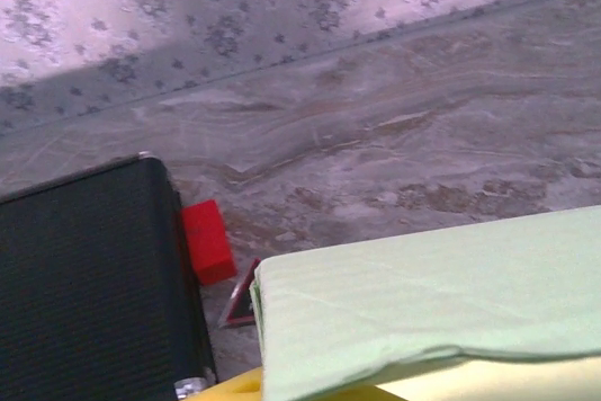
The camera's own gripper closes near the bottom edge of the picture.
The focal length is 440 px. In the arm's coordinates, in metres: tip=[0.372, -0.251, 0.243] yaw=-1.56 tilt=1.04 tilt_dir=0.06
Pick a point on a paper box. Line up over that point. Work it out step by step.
Paper box: at (448, 295)
Spot straight below the gripper: (290, 393)
Offset right in the image ≈ 0.027 m
Offset up in the image ≈ 0.007 m
Image right, in the arm's axes = (cos(yaw), sin(yaw)) = (cos(-1.56), sin(-1.56)) = (0.011, -1.000)
Image up, in the arm's axes = (-sin(yaw), cos(yaw)) = (1.000, 0.011)
Move = offset right · image right + offset up · image up = 0.027 · (0.011, -1.000) + 0.007 · (1.000, 0.011) = (0.007, -0.027) m
New position = tip + move = (0.372, -0.251) + (0.007, -0.027) = (0.379, -0.278) m
Distance to move = √(0.007² + (-0.027)²) = 0.028 m
Lined up already (within 0.02 m)? 0.028 ≥ 0.02, so no
